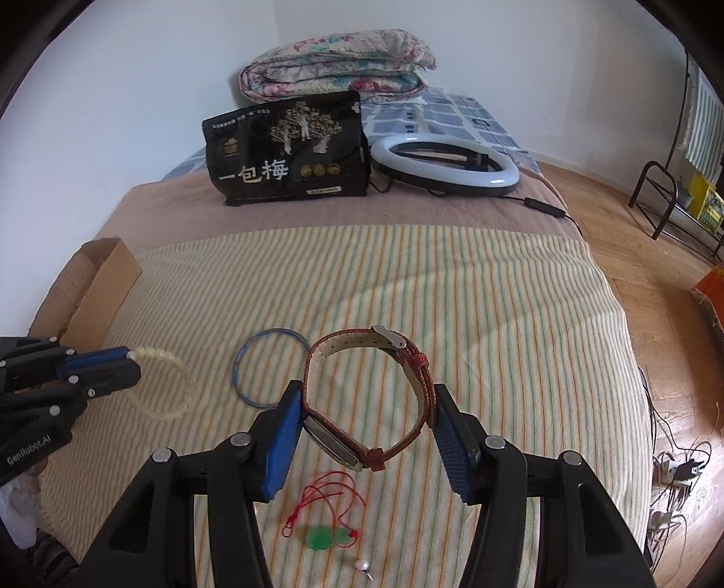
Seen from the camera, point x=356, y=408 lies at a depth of 19 cm.
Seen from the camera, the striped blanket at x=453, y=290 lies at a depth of 24 cm.
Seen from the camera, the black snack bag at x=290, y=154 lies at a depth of 32 cm.
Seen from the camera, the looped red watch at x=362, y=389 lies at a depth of 20 cm.
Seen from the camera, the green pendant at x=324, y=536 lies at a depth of 14 cm.
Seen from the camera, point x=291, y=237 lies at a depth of 31 cm.
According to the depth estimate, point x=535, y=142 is 114 cm from the camera.
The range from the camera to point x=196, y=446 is 17 cm.
